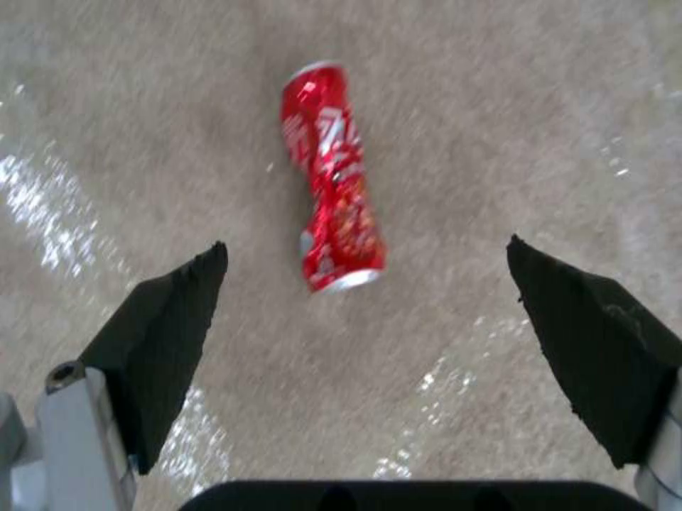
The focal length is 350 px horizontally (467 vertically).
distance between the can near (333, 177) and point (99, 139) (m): 0.175
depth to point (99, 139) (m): 0.255
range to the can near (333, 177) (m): 0.245
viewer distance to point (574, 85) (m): 0.373
